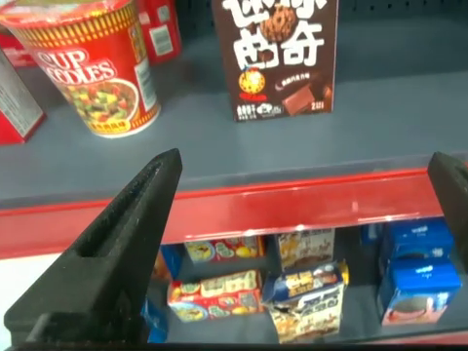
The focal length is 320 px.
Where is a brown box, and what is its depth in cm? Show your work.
Pixel: (276, 33)
Edge pixels: (223, 60), (334, 60)
Size in pixels = 334 - 223 = 111 px
Physical size: about 8.1 cm
Distance = focal length * physical size / size in pixels = 320 * 8.1 / 111 = 23.4 cm
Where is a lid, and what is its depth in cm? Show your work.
Pixel: (428, 273)
Edge pixels: (392, 274), (456, 273)
Size in pixels = sqrt((456 - 392)^2 + (274 - 273)^2) = 64 px
Physical size: about 8.5 cm
Distance = focal length * physical size / size in pixels = 320 * 8.5 / 64 = 42.5 cm
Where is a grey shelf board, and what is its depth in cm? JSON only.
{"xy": [451, 87], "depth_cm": 29.6}
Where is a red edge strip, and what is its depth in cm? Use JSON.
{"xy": [334, 201], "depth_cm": 22.6}
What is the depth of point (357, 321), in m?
0.503
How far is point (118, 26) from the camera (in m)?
0.214
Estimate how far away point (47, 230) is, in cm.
22.7
